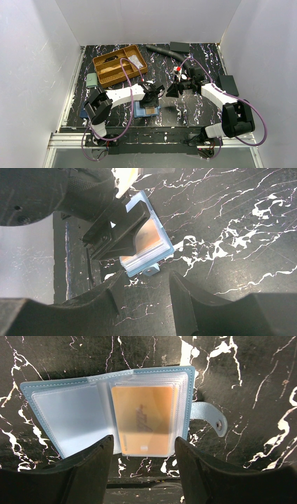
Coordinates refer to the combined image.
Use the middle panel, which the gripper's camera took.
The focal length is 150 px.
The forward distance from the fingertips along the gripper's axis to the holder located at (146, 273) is 7.3 centimetres.
